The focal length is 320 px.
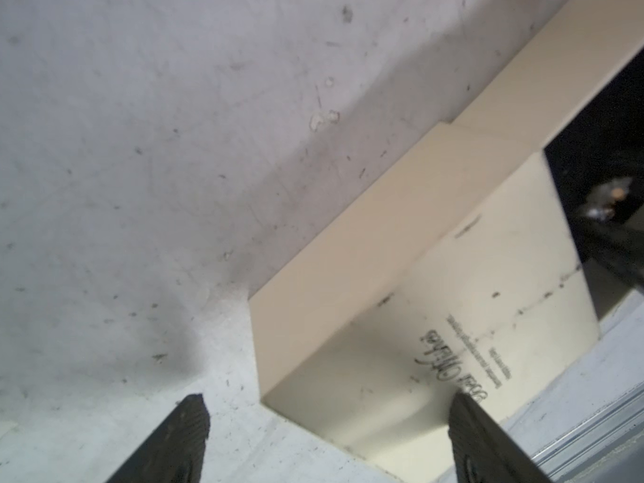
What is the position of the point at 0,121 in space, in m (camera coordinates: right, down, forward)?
(-0.064, -0.022, 0.061)

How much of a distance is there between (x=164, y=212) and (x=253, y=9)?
0.159ft

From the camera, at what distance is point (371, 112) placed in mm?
83

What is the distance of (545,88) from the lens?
2.97 inches

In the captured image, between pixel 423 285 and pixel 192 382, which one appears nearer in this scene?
pixel 423 285

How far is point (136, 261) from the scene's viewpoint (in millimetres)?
82

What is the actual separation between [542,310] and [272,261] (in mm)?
76

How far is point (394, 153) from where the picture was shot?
91 mm

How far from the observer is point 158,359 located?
0.321 ft

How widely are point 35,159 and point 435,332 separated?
0.097 meters

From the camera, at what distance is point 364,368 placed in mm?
78

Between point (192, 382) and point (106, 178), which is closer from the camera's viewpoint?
point (106, 178)

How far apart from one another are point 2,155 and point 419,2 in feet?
0.321

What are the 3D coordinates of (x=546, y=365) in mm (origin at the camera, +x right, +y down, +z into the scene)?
(69, 36, 101)

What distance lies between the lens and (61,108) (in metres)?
0.063

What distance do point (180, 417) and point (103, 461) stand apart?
54 millimetres

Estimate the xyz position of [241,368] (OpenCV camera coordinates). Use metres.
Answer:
(-0.028, 0.040, 0.110)

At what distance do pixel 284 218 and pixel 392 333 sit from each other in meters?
0.040

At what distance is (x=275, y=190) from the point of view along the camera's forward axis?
0.278 ft

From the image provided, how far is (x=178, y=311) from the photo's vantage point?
9.3 centimetres
